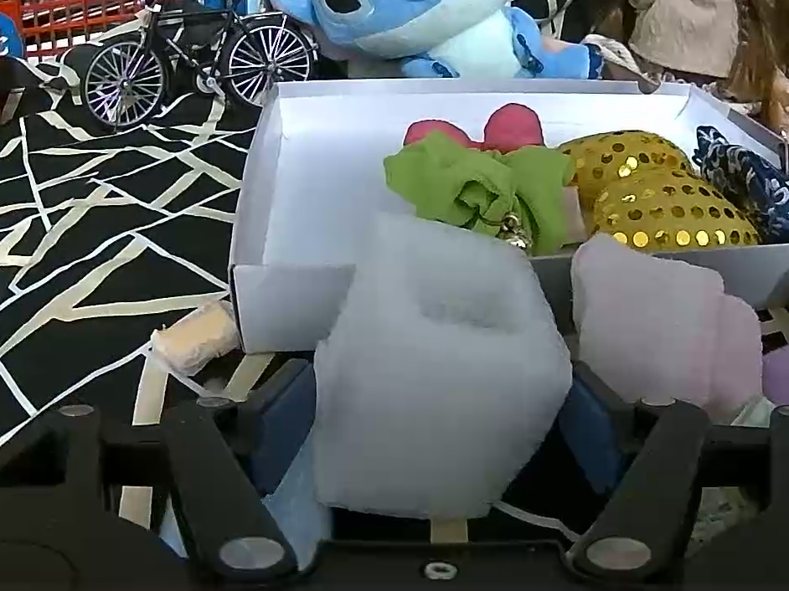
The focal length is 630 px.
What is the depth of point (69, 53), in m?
0.403
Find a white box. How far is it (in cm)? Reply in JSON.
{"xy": [315, 187], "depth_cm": 32.1}
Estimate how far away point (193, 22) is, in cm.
42.1
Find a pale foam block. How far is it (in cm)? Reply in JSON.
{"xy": [445, 372], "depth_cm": 13.0}
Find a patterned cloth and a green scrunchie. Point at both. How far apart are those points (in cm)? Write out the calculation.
Patterned cloth: at (785, 217), depth: about 24.8 cm
Green scrunchie: at (450, 182), depth: about 23.6 cm
Difference across the image: about 15.0 cm
Depth difference = 24.8 - 23.6 = 1.2 cm
Straight-line distance = sqrt(difference across the image^2 + depth difference^2) = sqrt(15.0^2 + 1.2^2) = 15.0 cm
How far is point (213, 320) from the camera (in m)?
0.213
